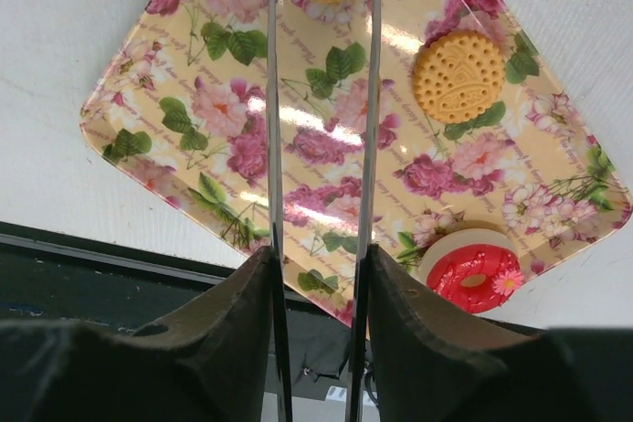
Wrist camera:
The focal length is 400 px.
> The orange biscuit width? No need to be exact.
49 millimetres
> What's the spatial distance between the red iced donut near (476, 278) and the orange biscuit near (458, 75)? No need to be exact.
134 millimetres
